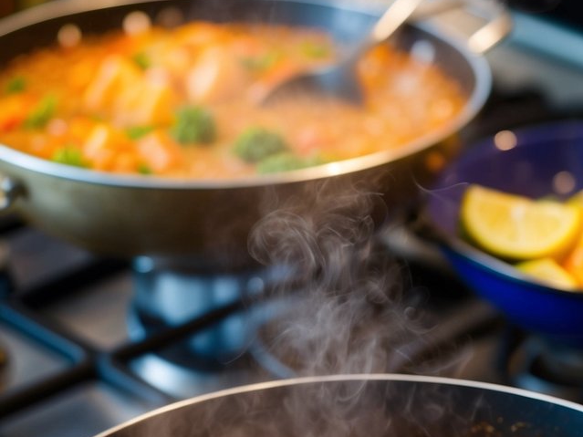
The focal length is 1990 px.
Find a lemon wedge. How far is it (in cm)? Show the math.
Location: (518, 223)
Edge pixels: (461, 213), (577, 234)
Span in the image = sqrt((577 - 461)**2 + (234 - 213)**2) = 118 px
Actual span ~ 6.3 cm
Distance from the camera = focal length * actual span / span in the image = 1990 * 6.3 / 118 = 106.2 cm
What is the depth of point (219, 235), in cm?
100.2
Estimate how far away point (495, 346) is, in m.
1.096
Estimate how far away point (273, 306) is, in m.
1.105
